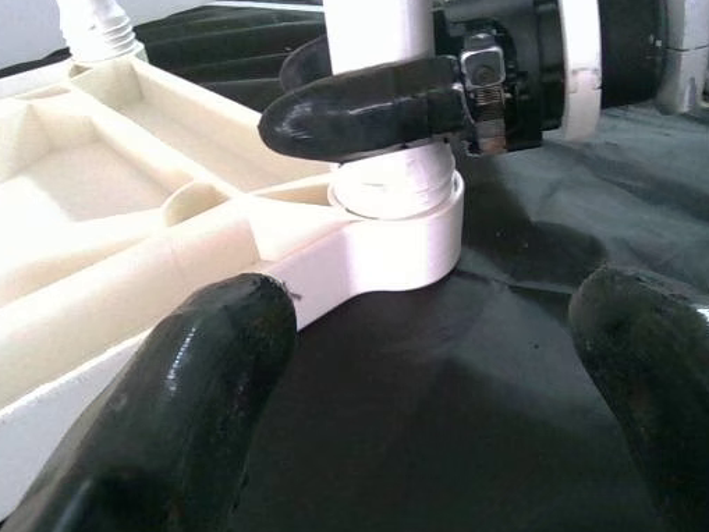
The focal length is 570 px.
Prompt: From this vantage point, how far off is point (637,280) (centimetres)? Answer in a sentence.
Response: The range from the camera to point (637,280) is 8.3 cm.

Prompt: What's the distance between point (630,368) and point (399,255) (centimetres)? Answer in a sentence.
Response: Going straight from point (630,368) to point (399,255) covers 14.6 cm.

Prompt: Range to point (176,187) (centimetres)? Answer in a sentence.
Response: The picture puts point (176,187) at a depth of 28.8 cm.

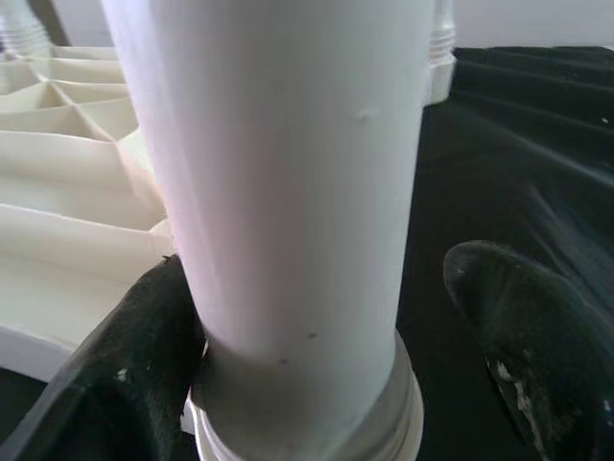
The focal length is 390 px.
Prompt: From this vantage point, how far off is point (502,274) (centimetres)? Answer in a sentence.
Response: The range from the camera to point (502,274) is 7.7 cm.

Prompt: What's the distance between point (361,133) and point (244,416) (centimetres)? Answer in a sentence.
Response: Going straight from point (361,133) to point (244,416) covers 5.4 cm.

Prompt: Range to point (95,332) (centimetres)? Answer in a sentence.
Response: The picture puts point (95,332) at a depth of 6.0 cm.

